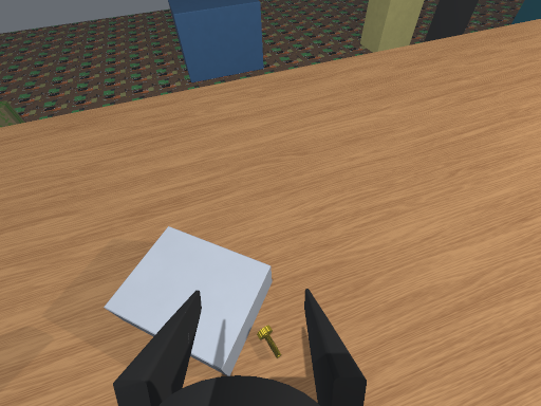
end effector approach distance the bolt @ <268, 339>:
5.9 cm
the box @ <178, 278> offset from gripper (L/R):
7.6 cm left
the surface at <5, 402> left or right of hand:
left
